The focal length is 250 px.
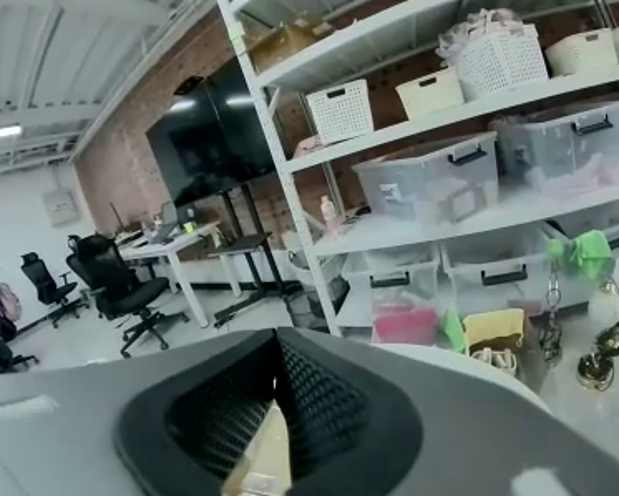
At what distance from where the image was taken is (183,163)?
1578mm

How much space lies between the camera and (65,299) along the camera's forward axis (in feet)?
9.292

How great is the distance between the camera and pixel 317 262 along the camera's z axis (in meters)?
1.232

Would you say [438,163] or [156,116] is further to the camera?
[156,116]

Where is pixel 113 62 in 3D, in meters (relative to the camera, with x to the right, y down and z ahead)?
(-2.084, -1.952, 1.752)

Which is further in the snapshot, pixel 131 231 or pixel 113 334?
pixel 131 231

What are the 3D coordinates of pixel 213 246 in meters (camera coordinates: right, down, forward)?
(-0.897, -0.001, 2.247)

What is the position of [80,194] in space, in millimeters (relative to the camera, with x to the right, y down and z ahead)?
(-4013, -810, 3300)

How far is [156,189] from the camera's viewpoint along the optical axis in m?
2.387

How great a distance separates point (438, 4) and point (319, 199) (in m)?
1.315

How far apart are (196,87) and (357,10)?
1.103 metres

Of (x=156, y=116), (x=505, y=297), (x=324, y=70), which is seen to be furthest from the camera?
(x=156, y=116)

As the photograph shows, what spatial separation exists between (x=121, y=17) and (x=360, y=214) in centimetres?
238.1

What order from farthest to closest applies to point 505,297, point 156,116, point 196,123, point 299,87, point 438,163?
point 156,116 → point 196,123 → point 299,87 → point 505,297 → point 438,163

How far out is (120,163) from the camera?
2.491 m

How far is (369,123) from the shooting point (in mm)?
910

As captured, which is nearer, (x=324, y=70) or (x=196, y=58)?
(x=324, y=70)

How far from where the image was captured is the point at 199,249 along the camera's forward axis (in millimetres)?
2422

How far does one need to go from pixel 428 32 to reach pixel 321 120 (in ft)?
2.409

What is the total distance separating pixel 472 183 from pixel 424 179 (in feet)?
0.706

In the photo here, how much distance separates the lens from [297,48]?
2.808ft

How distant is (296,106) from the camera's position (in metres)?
1.486

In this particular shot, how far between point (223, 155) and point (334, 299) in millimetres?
1123
